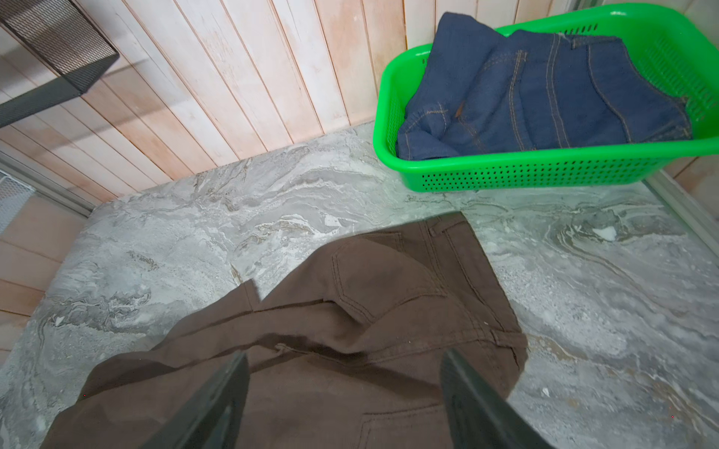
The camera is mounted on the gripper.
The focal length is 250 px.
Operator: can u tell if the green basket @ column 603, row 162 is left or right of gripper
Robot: right
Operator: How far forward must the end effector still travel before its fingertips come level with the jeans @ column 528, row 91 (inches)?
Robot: 12.7 inches
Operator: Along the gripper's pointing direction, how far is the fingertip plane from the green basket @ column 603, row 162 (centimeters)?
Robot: 21.2 centimeters
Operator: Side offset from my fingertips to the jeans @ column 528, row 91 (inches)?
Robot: 10.3 inches to the right
